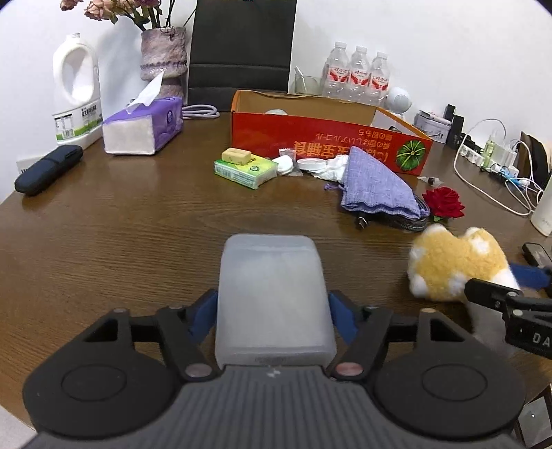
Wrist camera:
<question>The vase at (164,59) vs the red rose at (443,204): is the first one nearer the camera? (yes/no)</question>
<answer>No</answer>
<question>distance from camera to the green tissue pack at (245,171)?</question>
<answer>29.3 cm</answer>
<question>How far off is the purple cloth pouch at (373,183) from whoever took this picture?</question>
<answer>27.5 cm</answer>
